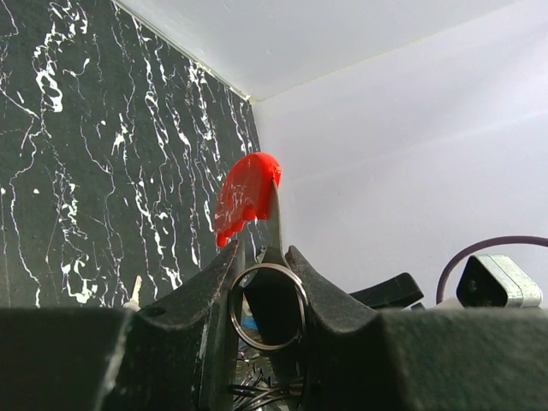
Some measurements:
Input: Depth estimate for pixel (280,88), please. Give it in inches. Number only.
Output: 33.8
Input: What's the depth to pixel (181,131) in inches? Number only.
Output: 20.9
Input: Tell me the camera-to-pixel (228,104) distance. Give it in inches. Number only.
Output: 28.4
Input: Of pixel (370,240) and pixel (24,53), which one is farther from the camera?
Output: pixel (370,240)
